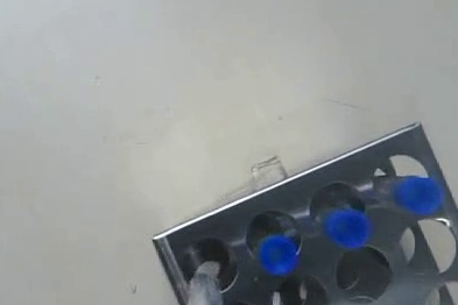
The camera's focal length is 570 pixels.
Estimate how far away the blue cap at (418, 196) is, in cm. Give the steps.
True size: about 1.2 cm
Edge pixels: (418, 176), (418, 214)
Size in pixels = 214 - 176 = 38 px
Depth = focal length * true size / size in pixels = 570 * 1.2 / 38 = 18.0 cm
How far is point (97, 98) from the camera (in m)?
0.295
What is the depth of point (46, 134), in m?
0.293
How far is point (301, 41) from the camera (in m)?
0.300
